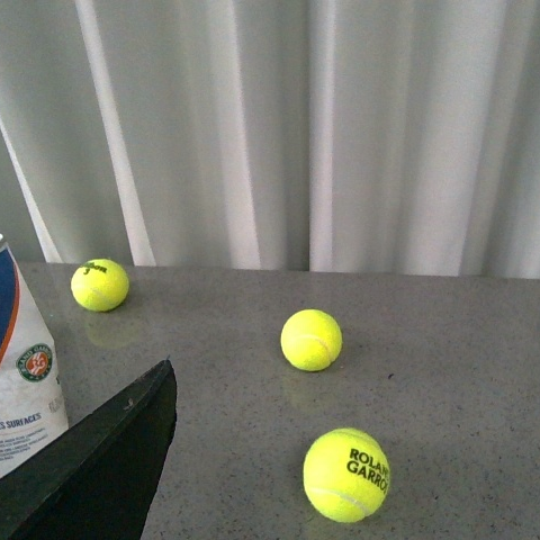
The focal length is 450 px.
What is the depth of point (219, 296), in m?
0.651
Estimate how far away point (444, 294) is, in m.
0.664
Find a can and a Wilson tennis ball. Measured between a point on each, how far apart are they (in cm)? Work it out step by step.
Can: at (11, 411), depth ≈ 32.2 cm
Wilson tennis ball: at (99, 281), depth ≈ 57.5 cm
Offset in the image plane ≈ 10.8 cm
Depth offset = 57.5 - 32.2 = 25.3 cm
Straight-line distance = sqrt(offset in the image plane^2 + depth offset^2) = sqrt(10.8^2 + 25.3^2) = 27.5 cm
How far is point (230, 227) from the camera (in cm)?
69.9
